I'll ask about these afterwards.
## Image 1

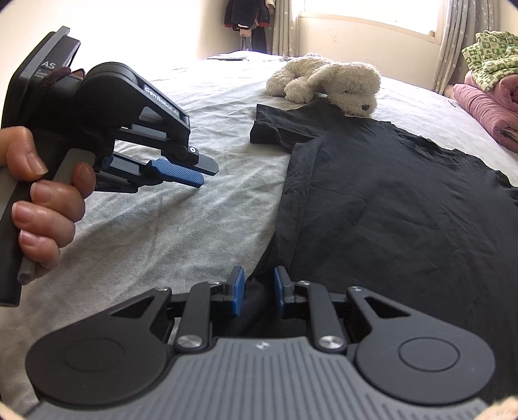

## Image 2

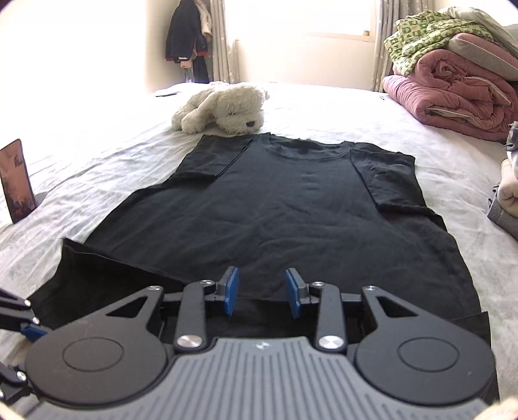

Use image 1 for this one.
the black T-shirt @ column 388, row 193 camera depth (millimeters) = 236
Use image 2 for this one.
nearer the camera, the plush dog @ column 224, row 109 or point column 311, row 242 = point column 311, row 242
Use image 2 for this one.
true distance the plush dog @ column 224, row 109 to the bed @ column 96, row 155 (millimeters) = 350
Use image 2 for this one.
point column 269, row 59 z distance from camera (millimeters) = 2150
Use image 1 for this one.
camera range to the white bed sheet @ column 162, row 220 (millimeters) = 201
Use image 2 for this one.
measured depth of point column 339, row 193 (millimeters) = 306
